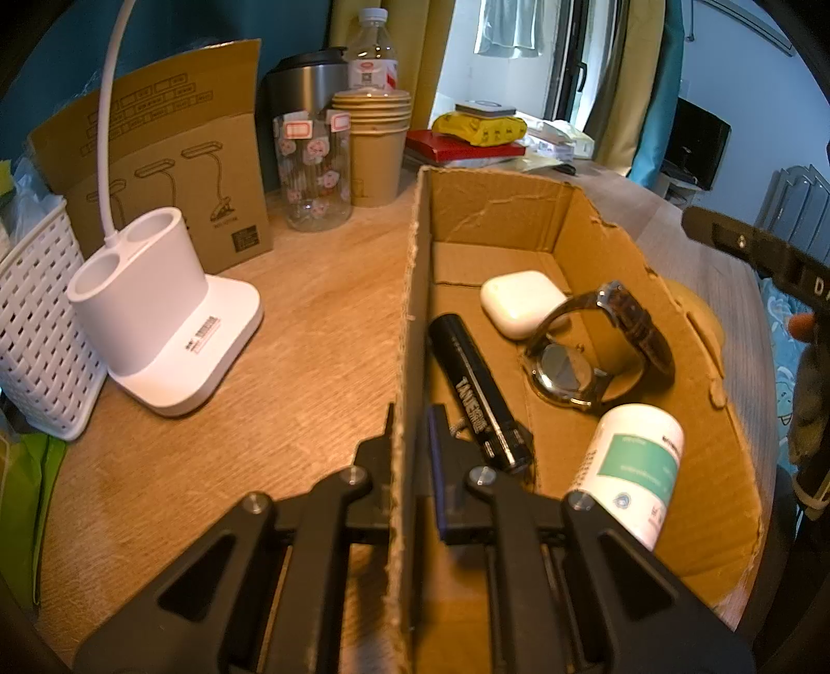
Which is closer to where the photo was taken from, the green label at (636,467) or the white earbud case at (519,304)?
The green label.
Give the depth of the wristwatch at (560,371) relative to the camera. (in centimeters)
15.5 centimeters.
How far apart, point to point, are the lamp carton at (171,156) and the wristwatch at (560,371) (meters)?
0.272 meters.
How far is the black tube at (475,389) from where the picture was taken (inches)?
5.3 inches.
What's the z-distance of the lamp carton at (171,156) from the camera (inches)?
5.4 inches.
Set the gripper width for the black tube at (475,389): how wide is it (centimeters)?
1.8 centimeters.
